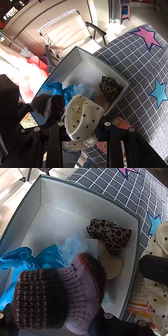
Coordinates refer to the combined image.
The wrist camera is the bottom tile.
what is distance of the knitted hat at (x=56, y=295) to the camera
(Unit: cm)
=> approx. 7.2 cm
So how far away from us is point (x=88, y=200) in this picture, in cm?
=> approx. 21.9 cm
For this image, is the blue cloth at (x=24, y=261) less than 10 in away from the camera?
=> yes
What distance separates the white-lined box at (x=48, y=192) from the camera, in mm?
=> approx. 216 mm
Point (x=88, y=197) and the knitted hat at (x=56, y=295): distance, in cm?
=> approx. 19.0 cm
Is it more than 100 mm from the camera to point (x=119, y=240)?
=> yes
